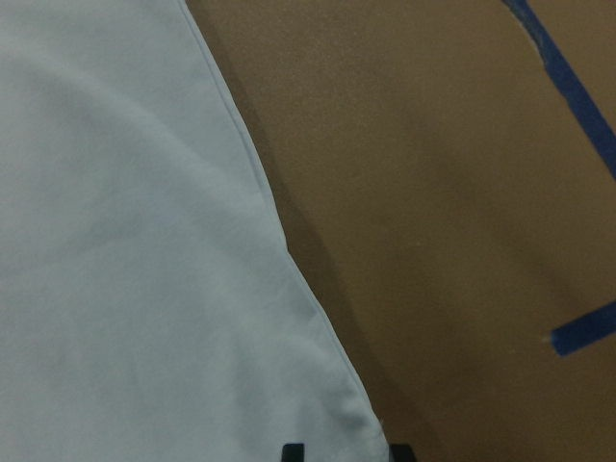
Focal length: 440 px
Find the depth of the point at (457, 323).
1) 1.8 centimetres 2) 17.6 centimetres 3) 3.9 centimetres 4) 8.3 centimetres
2)
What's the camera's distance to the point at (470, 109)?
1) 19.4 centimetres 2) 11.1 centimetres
1)
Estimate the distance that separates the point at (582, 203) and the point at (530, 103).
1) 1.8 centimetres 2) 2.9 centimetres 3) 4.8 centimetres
3)
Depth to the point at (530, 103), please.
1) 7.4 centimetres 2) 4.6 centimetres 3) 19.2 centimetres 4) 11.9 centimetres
3)
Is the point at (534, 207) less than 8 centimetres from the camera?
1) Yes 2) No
2)
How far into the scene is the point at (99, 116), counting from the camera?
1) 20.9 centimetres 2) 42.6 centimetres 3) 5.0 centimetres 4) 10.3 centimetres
1)
